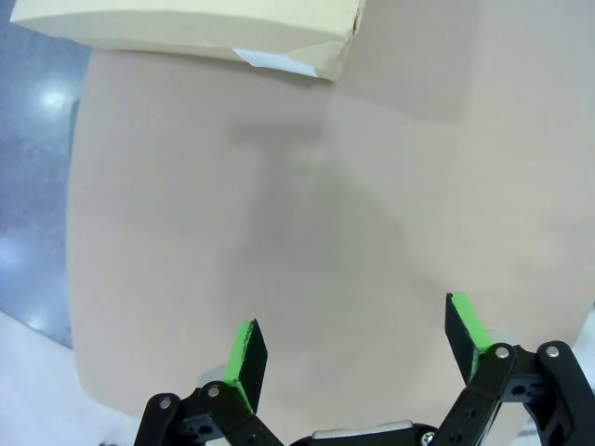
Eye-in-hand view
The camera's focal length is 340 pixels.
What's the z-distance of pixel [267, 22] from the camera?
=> 0.136 metres
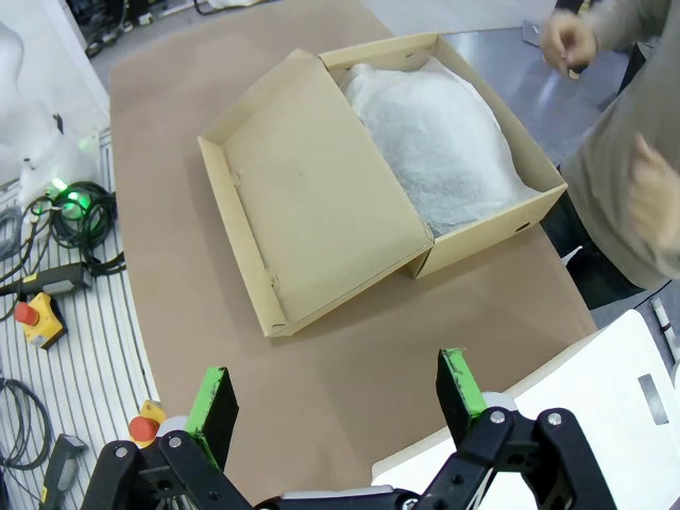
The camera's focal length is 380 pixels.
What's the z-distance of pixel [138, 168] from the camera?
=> 0.575 metres
